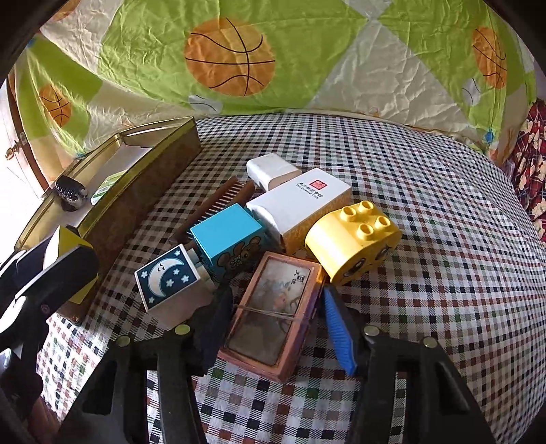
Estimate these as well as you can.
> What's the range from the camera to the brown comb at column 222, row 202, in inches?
Approximately 6.8 inches
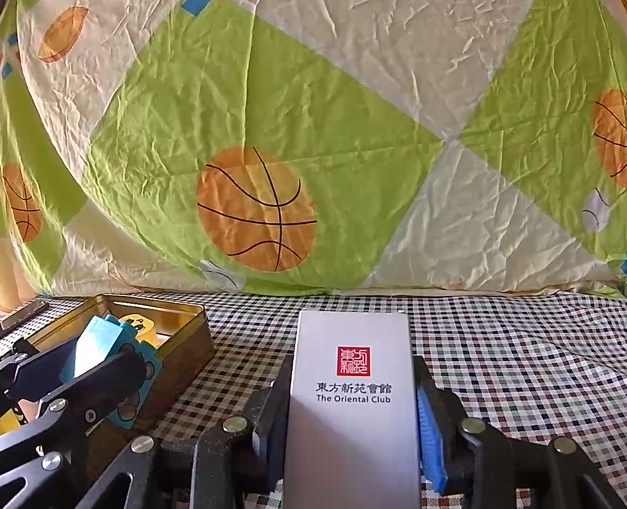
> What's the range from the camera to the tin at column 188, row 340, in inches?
Approximately 10.6 inches
